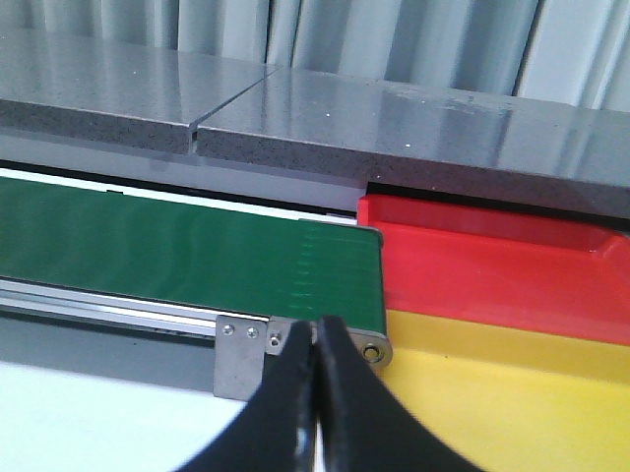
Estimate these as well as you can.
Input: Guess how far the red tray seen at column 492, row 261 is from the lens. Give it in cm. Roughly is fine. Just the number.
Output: 56
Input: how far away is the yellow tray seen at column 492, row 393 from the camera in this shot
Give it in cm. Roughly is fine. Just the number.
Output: 37
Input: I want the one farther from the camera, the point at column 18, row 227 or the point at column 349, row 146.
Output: point at column 349, row 146
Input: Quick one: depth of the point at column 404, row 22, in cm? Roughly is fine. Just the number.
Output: 113
